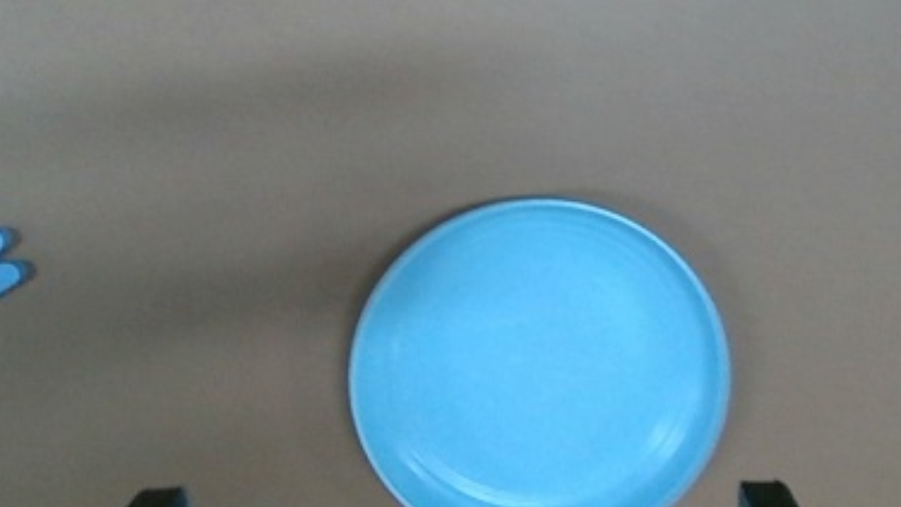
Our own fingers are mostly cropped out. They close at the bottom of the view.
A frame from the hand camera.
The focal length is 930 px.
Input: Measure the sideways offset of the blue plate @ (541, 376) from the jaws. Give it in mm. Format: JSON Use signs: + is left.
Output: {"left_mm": -21}
